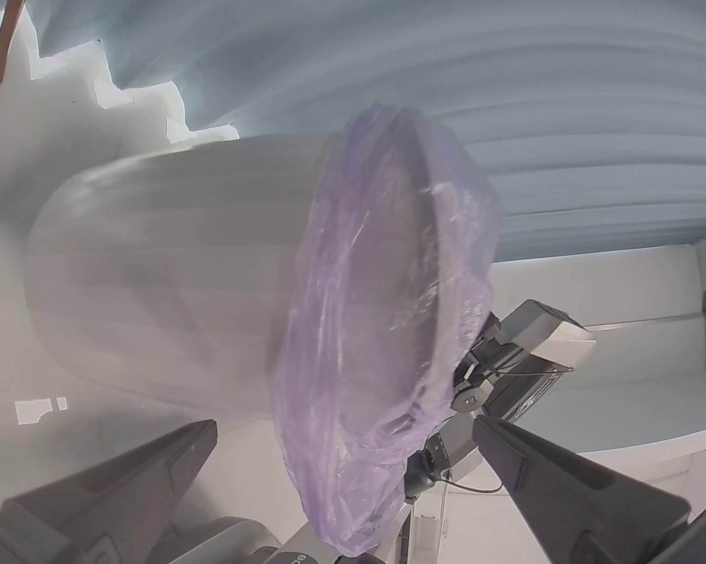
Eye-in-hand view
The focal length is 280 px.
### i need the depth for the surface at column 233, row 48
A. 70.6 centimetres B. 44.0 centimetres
B

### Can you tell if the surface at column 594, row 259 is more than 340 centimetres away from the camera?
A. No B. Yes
A

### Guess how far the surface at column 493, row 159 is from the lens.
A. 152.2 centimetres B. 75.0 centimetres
B

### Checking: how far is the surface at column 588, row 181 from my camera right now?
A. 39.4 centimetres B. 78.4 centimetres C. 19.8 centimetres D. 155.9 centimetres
B

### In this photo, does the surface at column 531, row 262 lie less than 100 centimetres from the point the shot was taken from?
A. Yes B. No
B

